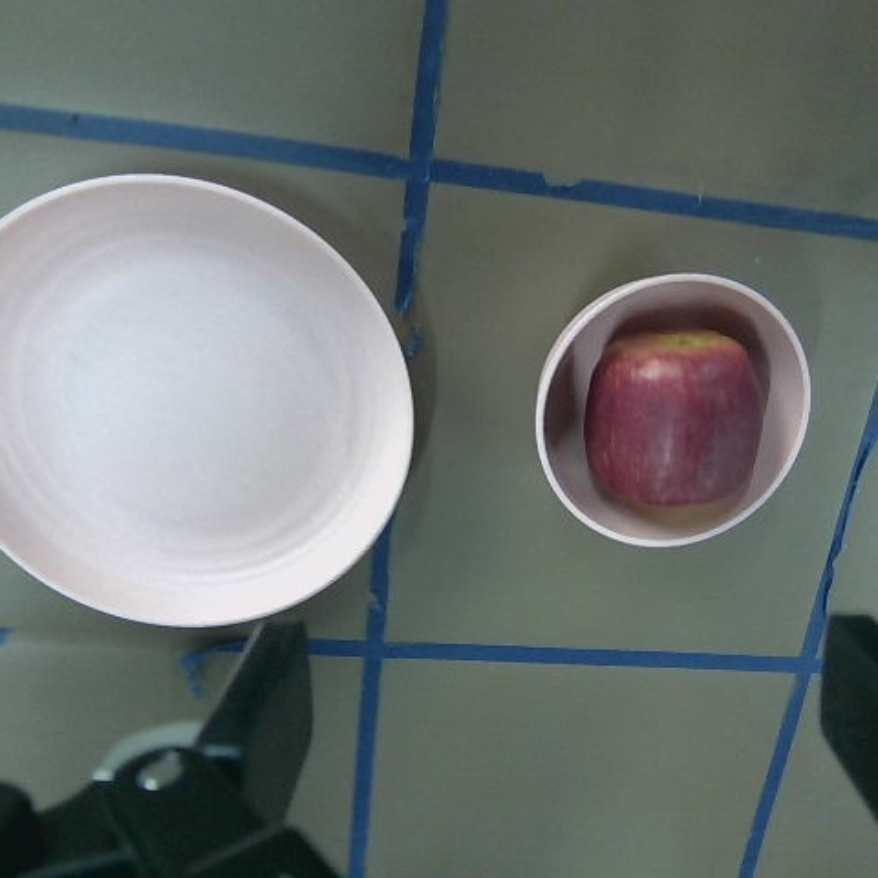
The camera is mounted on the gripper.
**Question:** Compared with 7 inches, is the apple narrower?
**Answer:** Yes

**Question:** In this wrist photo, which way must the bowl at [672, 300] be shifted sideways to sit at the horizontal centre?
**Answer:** left

